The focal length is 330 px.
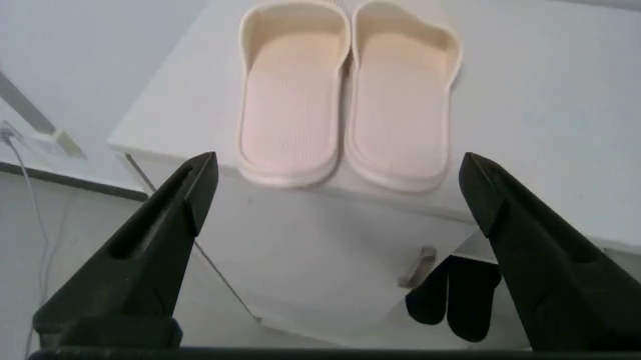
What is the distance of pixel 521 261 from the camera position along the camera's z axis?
0.297 feet

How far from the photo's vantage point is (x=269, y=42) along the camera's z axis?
306 millimetres

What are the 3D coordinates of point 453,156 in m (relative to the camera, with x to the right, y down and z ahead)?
(0.106, -0.018, 0.256)

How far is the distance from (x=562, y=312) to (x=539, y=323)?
0.034ft

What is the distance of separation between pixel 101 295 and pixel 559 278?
10.0 cm

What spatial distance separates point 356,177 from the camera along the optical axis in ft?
0.784

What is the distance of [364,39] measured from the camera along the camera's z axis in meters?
0.292

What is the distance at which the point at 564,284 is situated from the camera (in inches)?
2.87

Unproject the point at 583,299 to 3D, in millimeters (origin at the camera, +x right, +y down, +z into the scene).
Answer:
(55, 25, 67)

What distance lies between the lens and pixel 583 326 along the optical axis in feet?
0.221

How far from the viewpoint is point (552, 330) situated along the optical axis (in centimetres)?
7.7

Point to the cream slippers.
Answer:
(299,101)

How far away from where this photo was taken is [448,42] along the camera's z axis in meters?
0.284
